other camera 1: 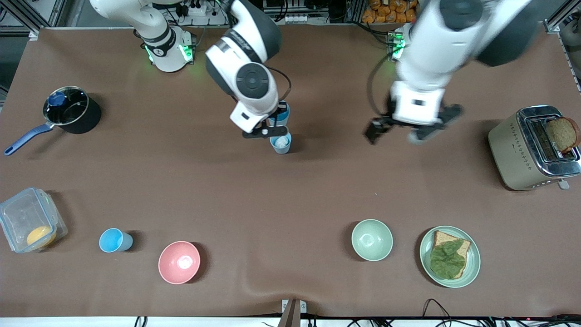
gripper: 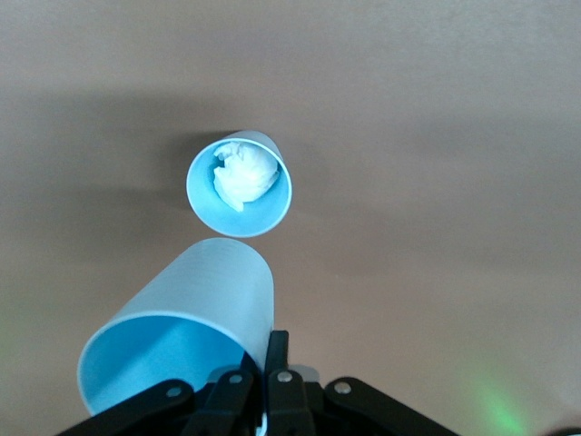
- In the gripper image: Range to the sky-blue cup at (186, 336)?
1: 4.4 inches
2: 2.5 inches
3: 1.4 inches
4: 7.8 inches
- 4
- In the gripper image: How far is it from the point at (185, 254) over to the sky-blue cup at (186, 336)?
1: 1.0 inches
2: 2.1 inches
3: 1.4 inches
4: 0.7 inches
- 2
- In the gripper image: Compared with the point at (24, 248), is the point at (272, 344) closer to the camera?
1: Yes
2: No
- 1
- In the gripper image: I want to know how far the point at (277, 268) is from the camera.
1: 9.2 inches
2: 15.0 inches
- 2
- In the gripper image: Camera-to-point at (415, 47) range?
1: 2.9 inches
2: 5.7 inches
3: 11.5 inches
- 3
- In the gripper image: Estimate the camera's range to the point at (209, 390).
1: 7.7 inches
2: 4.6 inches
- 2
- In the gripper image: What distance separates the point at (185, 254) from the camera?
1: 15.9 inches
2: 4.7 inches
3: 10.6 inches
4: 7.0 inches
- 4
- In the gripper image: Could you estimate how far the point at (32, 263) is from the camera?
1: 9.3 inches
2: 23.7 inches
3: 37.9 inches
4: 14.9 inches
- 4
